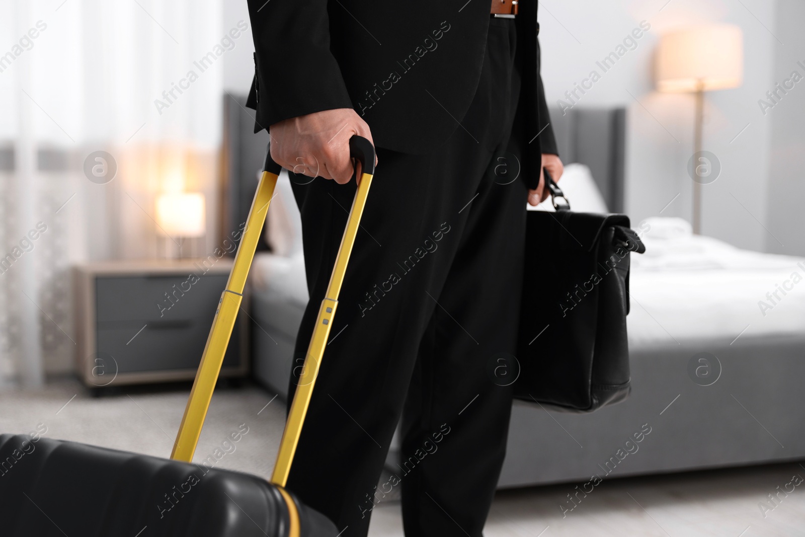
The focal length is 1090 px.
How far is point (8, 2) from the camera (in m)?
3.940
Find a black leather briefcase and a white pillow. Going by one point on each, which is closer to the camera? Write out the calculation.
Black leather briefcase: pixel (575, 308), depth ≈ 189.5 cm
White pillow: pixel (577, 192), depth ≈ 433.6 cm
Comparison: 189.5 < 433.6
Closer to the camera: black leather briefcase
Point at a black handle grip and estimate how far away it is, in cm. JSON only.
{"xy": [355, 152], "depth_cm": 153.6}
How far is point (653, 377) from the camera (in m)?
2.606
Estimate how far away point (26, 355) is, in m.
4.035
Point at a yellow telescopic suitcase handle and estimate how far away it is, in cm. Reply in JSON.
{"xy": [236, 299], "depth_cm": 146.5}
